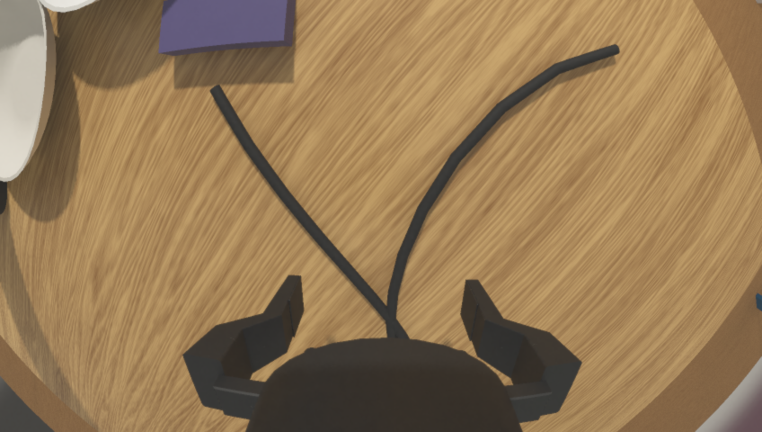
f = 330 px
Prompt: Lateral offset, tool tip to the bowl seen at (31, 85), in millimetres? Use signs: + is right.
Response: -288

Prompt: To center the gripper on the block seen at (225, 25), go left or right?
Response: left

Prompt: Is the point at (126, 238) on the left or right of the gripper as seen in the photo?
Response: left

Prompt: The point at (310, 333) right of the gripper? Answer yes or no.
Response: no

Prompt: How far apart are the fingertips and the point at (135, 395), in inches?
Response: 12.8

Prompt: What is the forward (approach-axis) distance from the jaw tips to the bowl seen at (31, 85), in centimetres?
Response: 5.0

